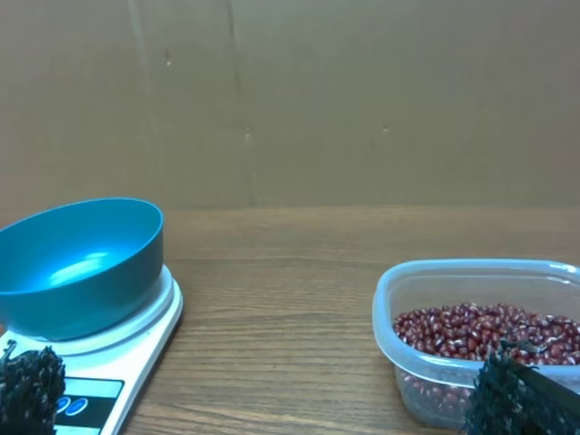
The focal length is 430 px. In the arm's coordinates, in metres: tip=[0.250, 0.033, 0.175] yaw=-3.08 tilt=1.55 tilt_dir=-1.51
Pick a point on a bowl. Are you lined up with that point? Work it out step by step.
Bowl: pixel (72, 296)
Spot straight below the gripper: below the picture
Error right in the picture ≈ -0.155 m
Error up in the picture ≈ 0.184 m
Picture right, in the arm's axes = (cos(yaw), sin(yaw)) = (cos(-3.08), sin(-3.08)) = (-0.998, -0.062)
Picture up, in the arm's axes = (-sin(yaw), cos(yaw)) = (0.062, -0.998)
Move = error right × picture right + error up × picture up = -0.155 × (-0.998, -0.062) + 0.184 × (0.062, -0.998) = (0.166, -0.174) m
Target = tip + move = (0.250, 0.033) + (0.166, -0.174) = (0.416, -0.141) m
Distance to move = √(0.166² + (-0.174)²) = 0.240 m
Lined up (within 0.02 m)? 0.240 ≥ 0.02, so no
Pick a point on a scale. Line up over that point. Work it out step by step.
Scale: pixel (108, 358)
Spot straight below the gripper: below the picture
Error right in the picture ≈ -0.149 m
Error up in the picture ≈ 0.191 m
Picture right, in the arm's axes = (cos(yaw), sin(yaw)) = (cos(-3.08), sin(-3.08)) = (-0.998, -0.062)
Picture up, in the arm's axes = (-sin(yaw), cos(yaw)) = (0.062, -0.998)
Move = error right × picture right + error up × picture up = -0.149 × (-0.998, -0.062) + 0.191 × (0.062, -0.998) = (0.161, -0.181) m
Target = tip + move = (0.250, 0.033) + (0.161, -0.181) = (0.411, -0.148) m
Distance to move = √(0.161² + (-0.181)²) = 0.242 m
Lined up already (within 0.02 m)? 0.242 ≥ 0.02, so no
